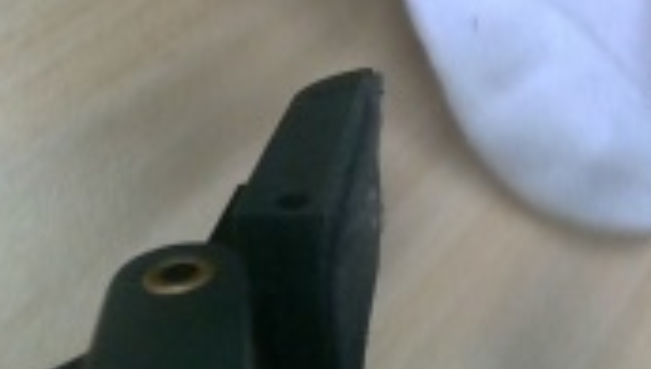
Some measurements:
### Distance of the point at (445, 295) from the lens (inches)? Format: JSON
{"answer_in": 4.9}

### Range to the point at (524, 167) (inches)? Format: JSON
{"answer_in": 5.0}

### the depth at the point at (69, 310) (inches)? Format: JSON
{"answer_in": 4.2}

